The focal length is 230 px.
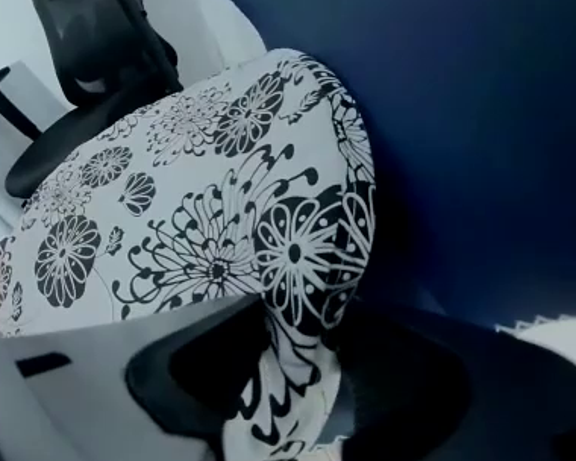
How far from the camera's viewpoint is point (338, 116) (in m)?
0.11

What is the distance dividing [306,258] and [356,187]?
0.131ft

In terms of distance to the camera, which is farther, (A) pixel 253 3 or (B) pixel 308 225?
(A) pixel 253 3

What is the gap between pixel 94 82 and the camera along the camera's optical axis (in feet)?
1.78

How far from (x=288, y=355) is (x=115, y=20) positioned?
0.96 metres

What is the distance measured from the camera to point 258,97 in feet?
0.49

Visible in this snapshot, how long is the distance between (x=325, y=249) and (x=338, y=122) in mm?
66

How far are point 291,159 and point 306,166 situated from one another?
1.2 cm

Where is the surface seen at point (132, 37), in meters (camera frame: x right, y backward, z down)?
(-0.522, -0.496, -0.600)

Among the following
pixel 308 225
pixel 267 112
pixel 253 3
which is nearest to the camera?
pixel 308 225

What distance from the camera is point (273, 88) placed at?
14.0 cm

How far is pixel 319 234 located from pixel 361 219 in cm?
2.1

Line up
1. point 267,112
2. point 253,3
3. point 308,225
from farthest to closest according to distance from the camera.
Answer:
point 253,3 → point 267,112 → point 308,225

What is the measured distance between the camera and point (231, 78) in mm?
216

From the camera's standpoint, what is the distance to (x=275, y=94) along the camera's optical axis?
0.14 m

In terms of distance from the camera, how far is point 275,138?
13.2cm

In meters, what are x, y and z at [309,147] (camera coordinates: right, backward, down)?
(0.012, -0.114, -0.043)

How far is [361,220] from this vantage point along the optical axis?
101mm

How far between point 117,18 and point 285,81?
0.84 m

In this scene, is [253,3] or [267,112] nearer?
[267,112]

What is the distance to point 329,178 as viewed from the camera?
0.344 ft

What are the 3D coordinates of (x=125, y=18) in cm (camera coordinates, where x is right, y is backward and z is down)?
(-53.8, -44.5, -64.1)
